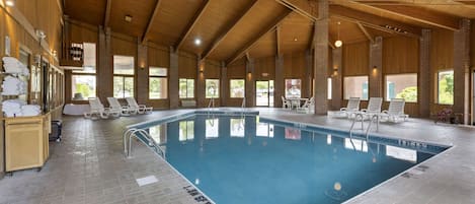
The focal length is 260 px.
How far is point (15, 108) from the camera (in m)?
3.40
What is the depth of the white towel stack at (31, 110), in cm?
358.3
